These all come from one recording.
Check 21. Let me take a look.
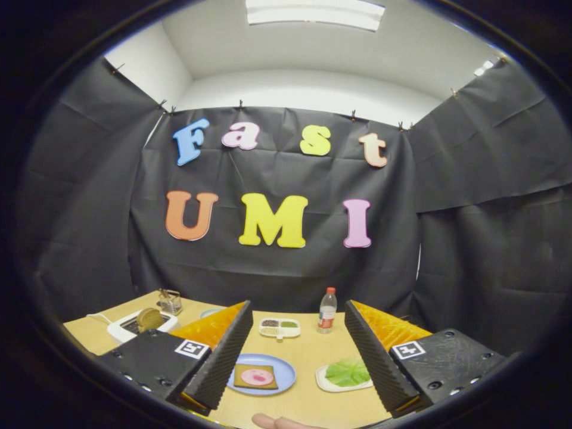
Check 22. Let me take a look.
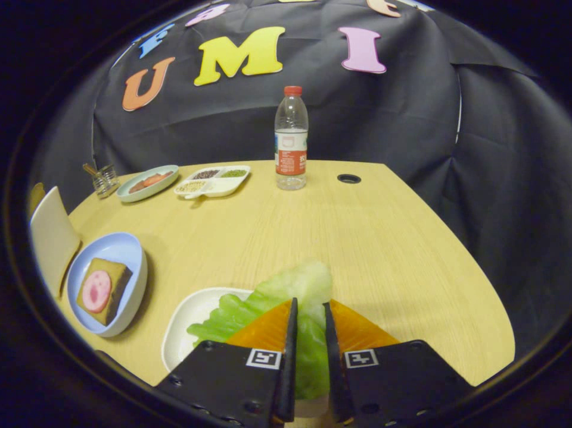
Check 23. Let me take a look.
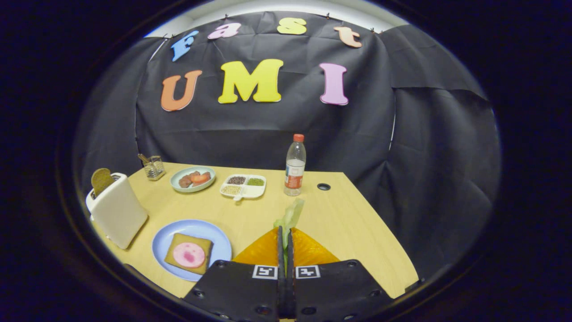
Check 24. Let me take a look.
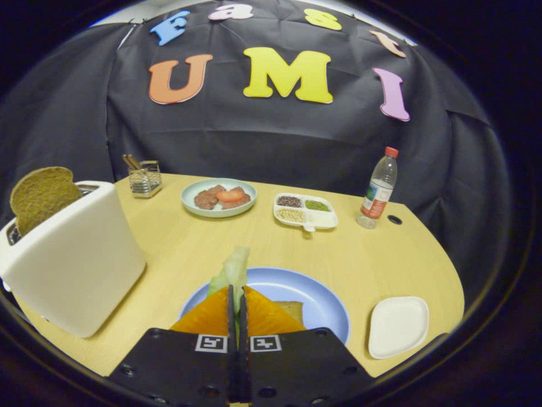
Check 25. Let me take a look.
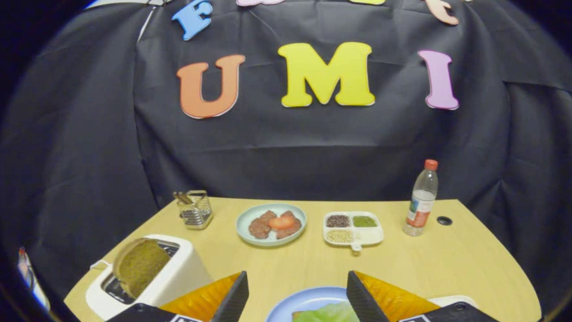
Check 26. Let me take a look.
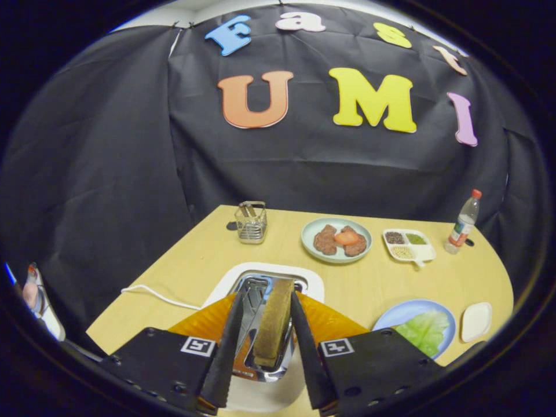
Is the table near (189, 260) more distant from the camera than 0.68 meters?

No

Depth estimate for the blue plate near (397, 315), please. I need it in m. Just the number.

0.242

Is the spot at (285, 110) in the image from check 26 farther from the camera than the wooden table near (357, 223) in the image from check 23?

Yes

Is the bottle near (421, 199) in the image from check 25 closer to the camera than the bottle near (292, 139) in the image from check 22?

No

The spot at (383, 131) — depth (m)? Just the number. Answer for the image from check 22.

0.599

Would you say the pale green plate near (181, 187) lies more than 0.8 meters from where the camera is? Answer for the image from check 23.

No

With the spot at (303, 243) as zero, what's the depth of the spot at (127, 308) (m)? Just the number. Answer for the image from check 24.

-0.211

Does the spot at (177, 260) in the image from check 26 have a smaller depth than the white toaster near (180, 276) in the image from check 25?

No

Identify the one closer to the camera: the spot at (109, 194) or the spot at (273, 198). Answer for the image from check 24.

spot at (109, 194)

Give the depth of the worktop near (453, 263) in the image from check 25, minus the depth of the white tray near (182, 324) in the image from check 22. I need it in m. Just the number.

0.171

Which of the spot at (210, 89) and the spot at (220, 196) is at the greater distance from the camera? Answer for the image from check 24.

spot at (210, 89)

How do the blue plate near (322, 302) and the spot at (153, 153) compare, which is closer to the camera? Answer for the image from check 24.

blue plate near (322, 302)

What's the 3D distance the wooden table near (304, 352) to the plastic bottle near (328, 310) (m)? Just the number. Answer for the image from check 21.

0.208

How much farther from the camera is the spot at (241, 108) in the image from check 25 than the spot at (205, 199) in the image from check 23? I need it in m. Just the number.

0.391

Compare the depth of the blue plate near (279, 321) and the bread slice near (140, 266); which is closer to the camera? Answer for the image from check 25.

bread slice

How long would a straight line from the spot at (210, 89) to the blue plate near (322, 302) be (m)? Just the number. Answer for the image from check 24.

0.848

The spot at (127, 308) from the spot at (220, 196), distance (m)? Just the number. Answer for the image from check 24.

0.376

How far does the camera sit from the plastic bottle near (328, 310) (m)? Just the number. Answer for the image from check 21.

0.608

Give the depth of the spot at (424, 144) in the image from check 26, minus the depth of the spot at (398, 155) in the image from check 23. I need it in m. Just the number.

-0.123

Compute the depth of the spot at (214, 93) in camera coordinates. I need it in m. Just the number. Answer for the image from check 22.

0.556

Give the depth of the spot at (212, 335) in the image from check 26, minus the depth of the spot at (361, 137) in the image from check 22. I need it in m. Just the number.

-0.561

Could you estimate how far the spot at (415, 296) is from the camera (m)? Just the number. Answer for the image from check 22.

0.149

